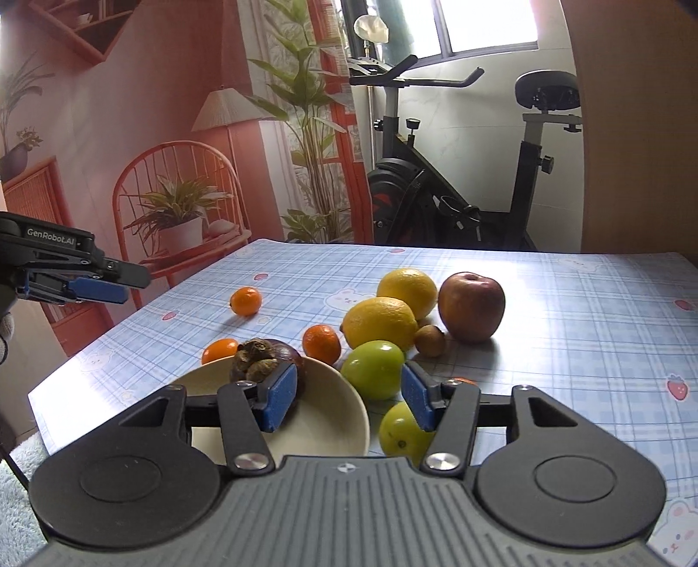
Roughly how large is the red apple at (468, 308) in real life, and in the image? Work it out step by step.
Actual size ~ 6.3 cm
Opposite edges: (459, 342), (479, 275)
Size in pixels = sqrt((479 - 459)**2 + (342 - 275)**2) = 70 px
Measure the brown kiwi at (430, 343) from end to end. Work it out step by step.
Actual size ~ 2.9 cm
Opposite edges: (430, 325), (430, 358)
Size in pixels = 358 - 325 = 33 px
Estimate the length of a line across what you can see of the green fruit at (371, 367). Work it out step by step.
Actual size ~ 4.5 cm
Opposite edges: (366, 399), (377, 340)
Size in pixels = sqrt((377 - 366)**2 + (399 - 340)**2) = 60 px
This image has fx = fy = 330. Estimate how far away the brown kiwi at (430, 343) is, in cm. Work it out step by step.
Depth = focal length * actual size / size in pixels = 330 * 2.9 / 33 = 29.0 cm
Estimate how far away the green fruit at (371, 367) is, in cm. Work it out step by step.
Depth = focal length * actual size / size in pixels = 330 * 4.5 / 60 = 24.8 cm
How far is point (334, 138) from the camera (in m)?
1.091
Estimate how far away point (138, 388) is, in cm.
30.1
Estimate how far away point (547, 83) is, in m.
0.548
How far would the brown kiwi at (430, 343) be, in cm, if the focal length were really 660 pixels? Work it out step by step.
Depth = focal length * actual size / size in pixels = 660 * 2.9 / 33 = 58.0 cm
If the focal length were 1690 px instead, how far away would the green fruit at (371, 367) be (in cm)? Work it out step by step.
Depth = focal length * actual size / size in pixels = 1690 * 4.5 / 60 = 126.8 cm
